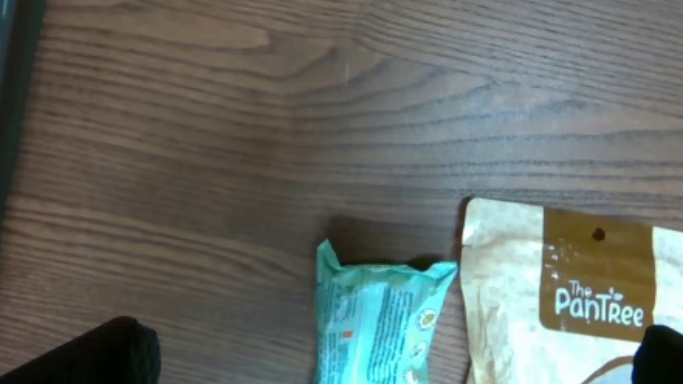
Which side of the PanTree pouch near (573, 277), left or right from the camera's view, can a gripper come in from sideways with no risk of bumping the green packet near (378, 301)?
Answer: Right
If the gripper slid straight sideways into the PanTree pouch near (573, 277), which side of the PanTree pouch near (573, 277), as the camera sees it, would take the hit, right or left?
Answer: Left
